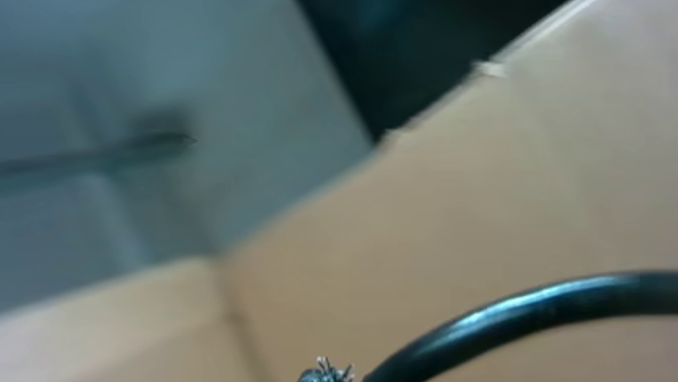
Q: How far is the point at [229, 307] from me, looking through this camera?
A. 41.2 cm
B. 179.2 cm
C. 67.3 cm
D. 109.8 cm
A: D. 109.8 cm
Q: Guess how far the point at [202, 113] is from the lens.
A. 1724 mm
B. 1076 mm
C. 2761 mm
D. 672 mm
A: C. 2761 mm
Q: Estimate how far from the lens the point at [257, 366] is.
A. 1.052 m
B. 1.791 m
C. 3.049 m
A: A. 1.052 m
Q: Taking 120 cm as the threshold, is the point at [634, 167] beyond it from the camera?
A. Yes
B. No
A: B. No
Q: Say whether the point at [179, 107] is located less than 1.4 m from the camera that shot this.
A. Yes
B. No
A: B. No
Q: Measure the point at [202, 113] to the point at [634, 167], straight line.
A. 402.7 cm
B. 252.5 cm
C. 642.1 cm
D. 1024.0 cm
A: B. 252.5 cm
